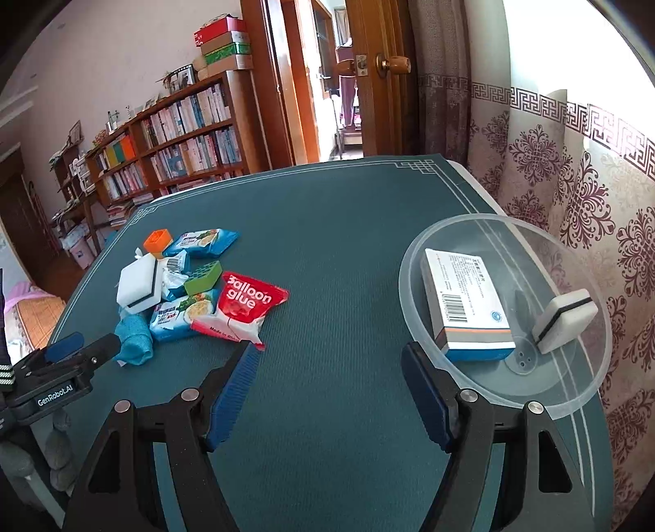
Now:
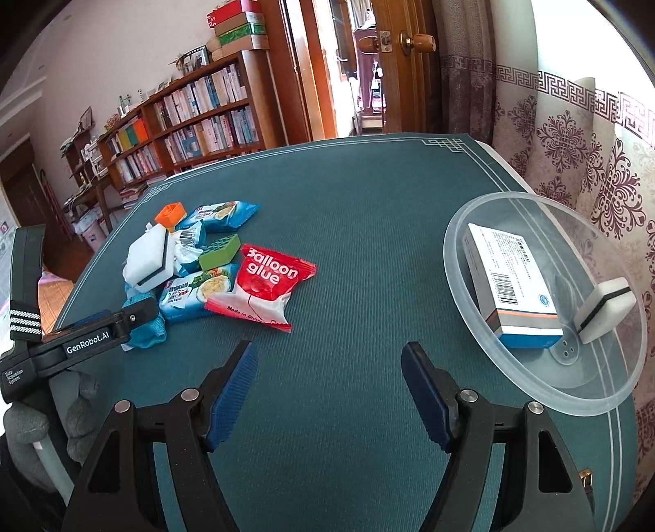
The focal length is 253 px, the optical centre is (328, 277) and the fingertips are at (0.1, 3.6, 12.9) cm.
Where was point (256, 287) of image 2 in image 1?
[234, 310]
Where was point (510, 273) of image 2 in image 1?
[462, 293]
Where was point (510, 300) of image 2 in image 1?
[459, 318]
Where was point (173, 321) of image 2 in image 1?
[163, 341]
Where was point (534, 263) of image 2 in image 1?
[489, 282]
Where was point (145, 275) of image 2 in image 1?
[136, 299]
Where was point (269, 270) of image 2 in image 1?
[247, 296]
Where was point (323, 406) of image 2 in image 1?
[299, 417]
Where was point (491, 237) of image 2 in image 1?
[446, 261]
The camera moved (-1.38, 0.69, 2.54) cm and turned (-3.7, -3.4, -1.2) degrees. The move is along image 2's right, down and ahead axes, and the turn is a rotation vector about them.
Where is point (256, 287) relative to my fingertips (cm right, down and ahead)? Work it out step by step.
In image 1: (234, 310)
Lens distortion: small
Without the rotation = (234, 310) rotated by (3.7, 3.4, 1.2) degrees = (251, 291)
Disparity in x = 251 - 256 = -5 px, too small to triangulate
Depth ≈ 18.0 cm
Right of the camera ≈ -5.3 cm
Down from the camera ≈ 0.7 cm
Offset = (right, down, depth) - fingertips = (-5.3, 0.7, 18.0) - (0.1, 3.6, 12.9) = (-5.4, -2.9, 5.1) cm
Between the fingers? no
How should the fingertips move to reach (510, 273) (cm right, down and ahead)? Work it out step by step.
In image 1: (462, 293)
Lens distortion: too large to triangulate
Depth ≈ 14.6 cm
Right of the camera ≈ 13.0 cm
Down from the camera ≈ -0.3 cm
Offset = (right, down, depth) - fingertips = (13.0, -0.3, 14.6) - (0.1, 3.6, 12.9) = (12.9, -3.9, 1.7) cm
Between the fingers? no
